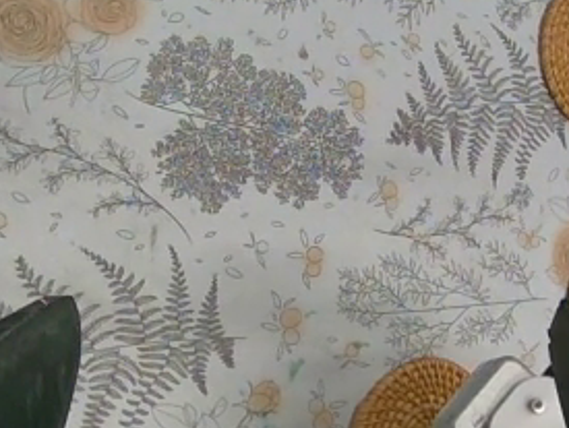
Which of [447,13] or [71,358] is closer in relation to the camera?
[71,358]

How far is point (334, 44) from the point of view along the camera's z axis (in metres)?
0.452

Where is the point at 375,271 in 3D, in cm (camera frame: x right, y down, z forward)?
(5.2, 3.3, 46.0)

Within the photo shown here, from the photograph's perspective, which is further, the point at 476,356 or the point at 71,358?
the point at 476,356

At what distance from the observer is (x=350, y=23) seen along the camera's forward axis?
1.501ft

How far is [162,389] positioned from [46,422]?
276 millimetres

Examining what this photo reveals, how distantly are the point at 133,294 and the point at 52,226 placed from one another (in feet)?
0.166

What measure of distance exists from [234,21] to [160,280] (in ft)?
0.457

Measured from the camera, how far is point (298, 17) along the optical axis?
443 millimetres

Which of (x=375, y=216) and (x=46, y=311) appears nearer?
(x=46, y=311)

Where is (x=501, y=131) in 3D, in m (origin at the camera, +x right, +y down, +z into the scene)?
(0.137, -0.052, 0.503)

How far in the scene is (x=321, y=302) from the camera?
0.444 metres

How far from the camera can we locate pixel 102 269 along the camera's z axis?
0.392 m

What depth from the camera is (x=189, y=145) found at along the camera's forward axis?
41.3cm

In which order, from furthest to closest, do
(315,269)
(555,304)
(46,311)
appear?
(555,304) → (315,269) → (46,311)

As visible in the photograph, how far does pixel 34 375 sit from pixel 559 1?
482 mm

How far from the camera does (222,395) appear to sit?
41.7 cm

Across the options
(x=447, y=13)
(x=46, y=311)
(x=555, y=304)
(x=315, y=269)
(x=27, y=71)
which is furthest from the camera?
(x=555, y=304)

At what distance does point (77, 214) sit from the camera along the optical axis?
1.273 feet

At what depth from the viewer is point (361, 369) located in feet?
1.490

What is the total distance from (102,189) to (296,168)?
0.106m

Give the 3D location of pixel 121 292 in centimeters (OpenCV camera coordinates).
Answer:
(-7.8, 3.8, 39.6)

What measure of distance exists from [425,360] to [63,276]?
21.2cm
